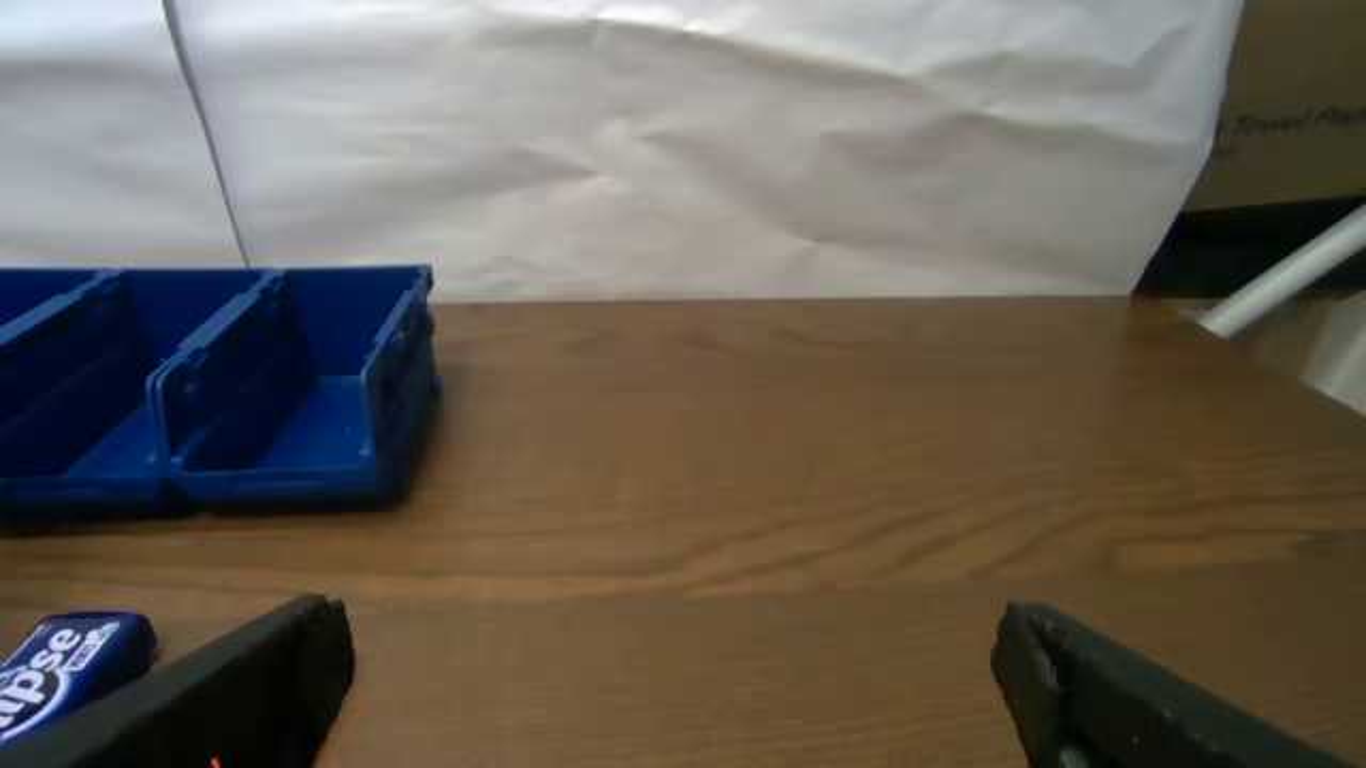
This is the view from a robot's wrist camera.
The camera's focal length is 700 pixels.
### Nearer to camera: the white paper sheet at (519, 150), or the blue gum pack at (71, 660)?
the blue gum pack

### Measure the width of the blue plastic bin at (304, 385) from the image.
about 5.7 inches

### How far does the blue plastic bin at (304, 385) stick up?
about 3.3 inches

